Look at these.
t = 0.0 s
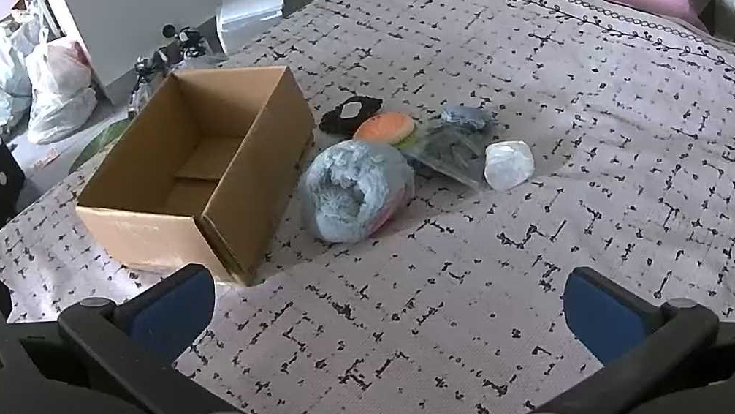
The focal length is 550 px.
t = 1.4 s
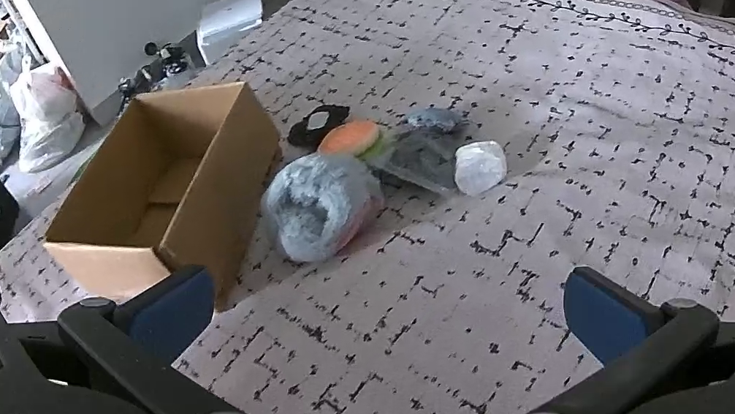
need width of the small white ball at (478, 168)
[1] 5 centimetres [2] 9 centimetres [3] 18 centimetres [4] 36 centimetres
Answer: [1]
